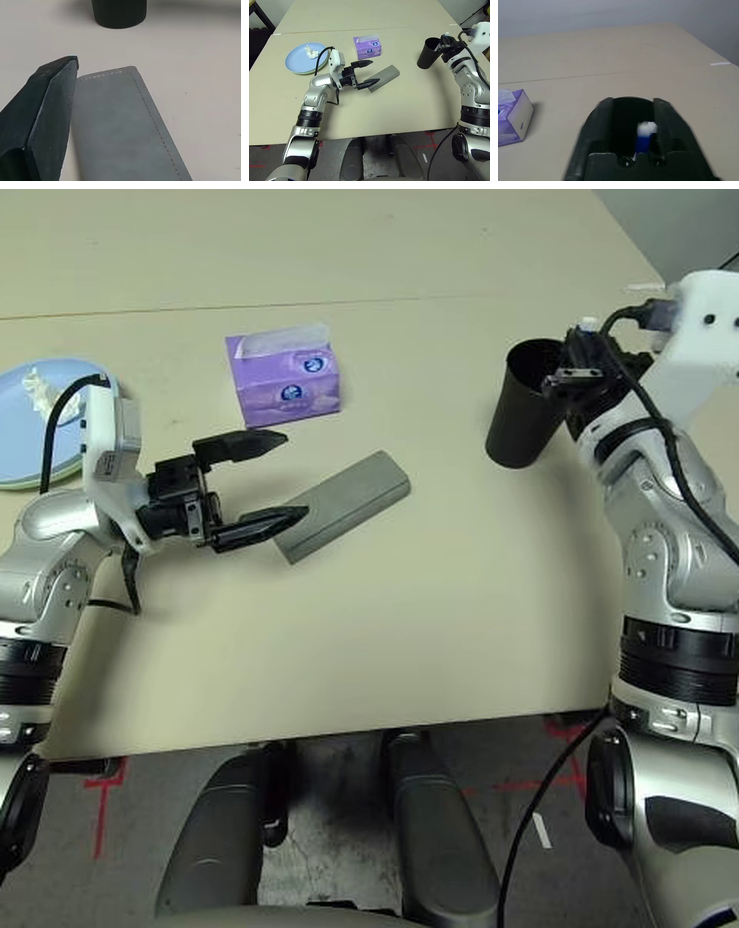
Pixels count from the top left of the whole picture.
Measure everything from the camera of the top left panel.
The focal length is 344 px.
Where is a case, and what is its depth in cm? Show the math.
Pixel: (128, 134)
Endpoints: (74, 151), (169, 133)
Apparent size = sqrt((169 - 74)**2 + (151 - 133)**2) = 97 px
Actual size ~ 5.9 cm
Depth = focal length * actual size / apparent size = 344 * 5.9 / 97 = 20.9 cm
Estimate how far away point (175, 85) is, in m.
0.290
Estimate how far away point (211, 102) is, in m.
0.271
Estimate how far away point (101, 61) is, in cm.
32.5
